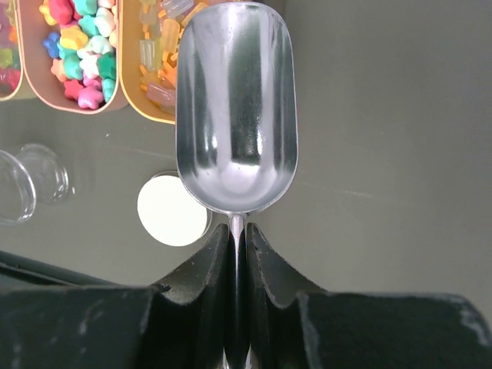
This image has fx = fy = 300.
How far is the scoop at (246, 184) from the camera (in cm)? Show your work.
Physical size ≈ 4.3 cm
Edge pixels: (186, 187), (290, 183)
Size in the image = √((290 − 186)² + (187 − 183)²) = 104 px
Depth = focal length × physical size ÷ size in the image = 300 × 4.3 ÷ 104 = 12.4 cm
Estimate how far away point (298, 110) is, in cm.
27.7
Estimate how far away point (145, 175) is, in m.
0.335
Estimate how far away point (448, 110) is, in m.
0.249
